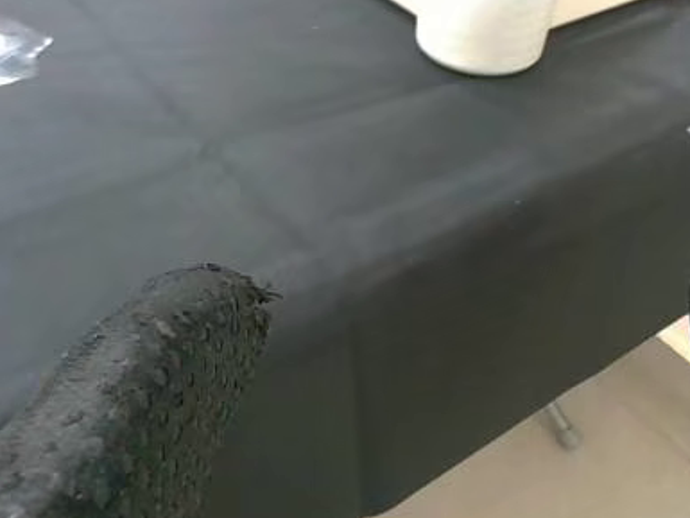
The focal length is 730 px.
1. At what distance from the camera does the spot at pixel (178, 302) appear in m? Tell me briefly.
Close to 0.083 metres.
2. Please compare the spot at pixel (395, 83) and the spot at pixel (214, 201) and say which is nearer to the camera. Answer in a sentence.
The spot at pixel (214, 201) sits closer.
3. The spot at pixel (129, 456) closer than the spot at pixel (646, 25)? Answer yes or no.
yes
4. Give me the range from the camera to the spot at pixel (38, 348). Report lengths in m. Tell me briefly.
About 0.173 metres from the camera.
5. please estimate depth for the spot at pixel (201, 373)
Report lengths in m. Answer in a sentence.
The depth is 0.081 metres.
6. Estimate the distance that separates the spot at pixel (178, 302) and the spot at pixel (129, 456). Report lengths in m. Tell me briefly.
Best guess: 0.021 metres.
